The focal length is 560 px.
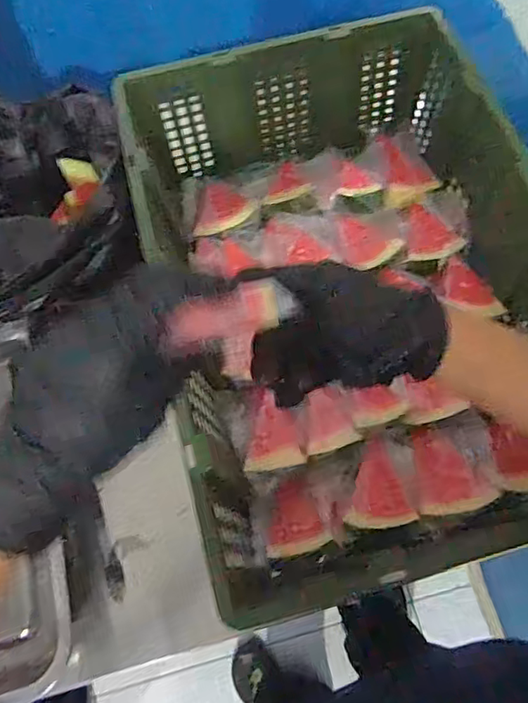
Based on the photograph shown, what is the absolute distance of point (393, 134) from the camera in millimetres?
727

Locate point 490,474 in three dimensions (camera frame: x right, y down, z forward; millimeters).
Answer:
(212, 115, 520)

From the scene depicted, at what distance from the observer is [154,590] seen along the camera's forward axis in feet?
1.797

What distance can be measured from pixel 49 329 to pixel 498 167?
1.519ft

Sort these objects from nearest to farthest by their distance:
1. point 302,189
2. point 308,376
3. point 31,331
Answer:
point 308,376, point 31,331, point 302,189

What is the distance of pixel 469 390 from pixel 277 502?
242mm

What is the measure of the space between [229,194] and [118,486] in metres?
0.379

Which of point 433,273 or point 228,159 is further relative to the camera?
point 228,159

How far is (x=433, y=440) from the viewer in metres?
0.542

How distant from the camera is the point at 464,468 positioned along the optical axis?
0.525 metres

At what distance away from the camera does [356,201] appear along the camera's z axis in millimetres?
667

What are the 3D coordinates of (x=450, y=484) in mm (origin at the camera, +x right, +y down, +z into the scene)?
(174, 124, 521)

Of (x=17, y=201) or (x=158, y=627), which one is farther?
(x=17, y=201)

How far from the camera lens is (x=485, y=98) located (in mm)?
539

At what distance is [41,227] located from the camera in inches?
20.76

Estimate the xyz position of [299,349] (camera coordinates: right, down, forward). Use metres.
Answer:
(0.022, -0.002, 0.345)

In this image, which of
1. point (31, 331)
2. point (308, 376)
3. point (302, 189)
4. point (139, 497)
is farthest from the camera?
point (302, 189)

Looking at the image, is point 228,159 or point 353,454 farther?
point 228,159

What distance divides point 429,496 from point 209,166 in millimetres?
471

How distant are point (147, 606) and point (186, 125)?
1.743 ft

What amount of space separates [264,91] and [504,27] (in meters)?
0.305

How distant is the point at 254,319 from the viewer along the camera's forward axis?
0.330 metres

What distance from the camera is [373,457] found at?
0.542 metres
